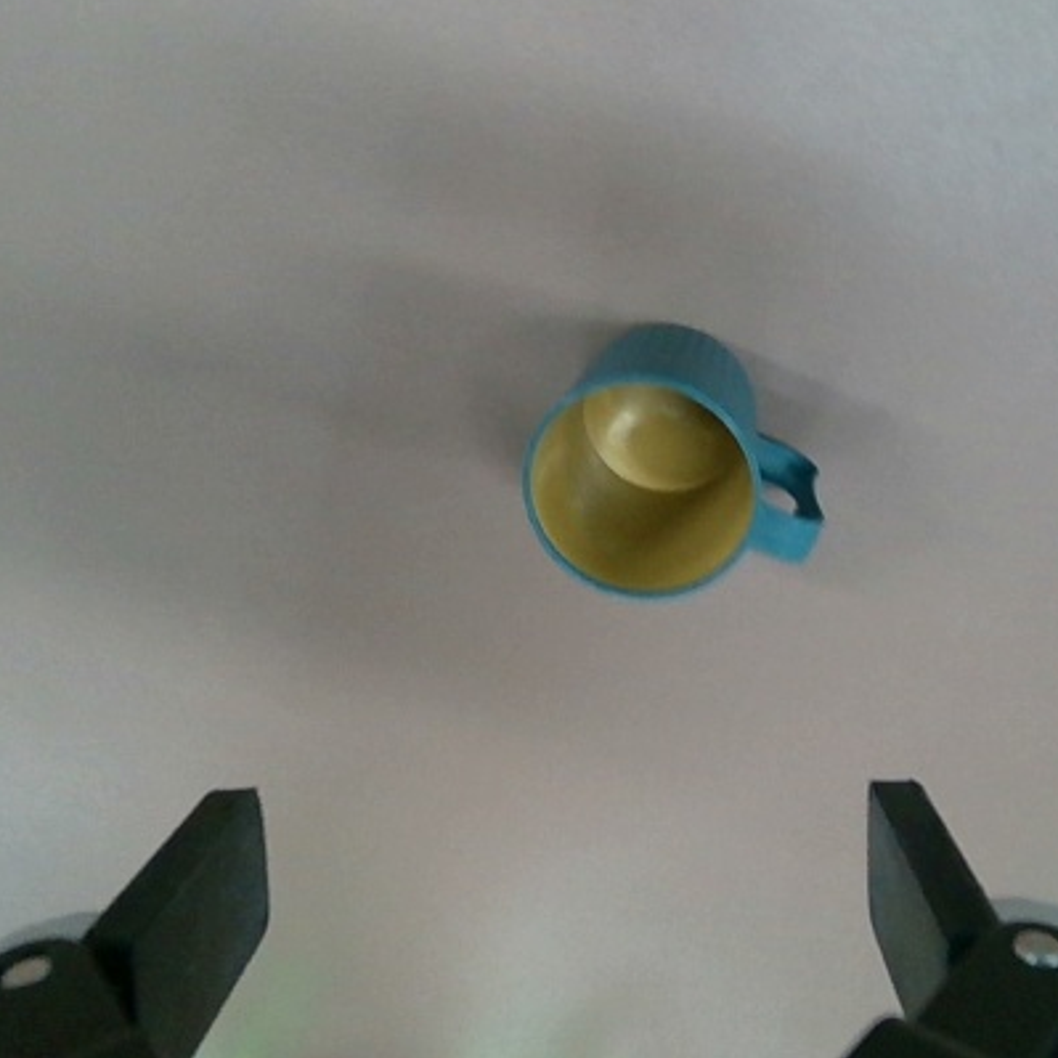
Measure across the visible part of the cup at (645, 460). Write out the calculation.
Real span: about 8.5 cm
Edge pixels: (583, 373), (725, 571)
Span in pixels = sqrt((725 - 583)^2 + (571 - 373)^2) = 244 px
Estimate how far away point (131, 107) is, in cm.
42.9
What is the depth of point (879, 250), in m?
0.404
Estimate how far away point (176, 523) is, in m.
0.489
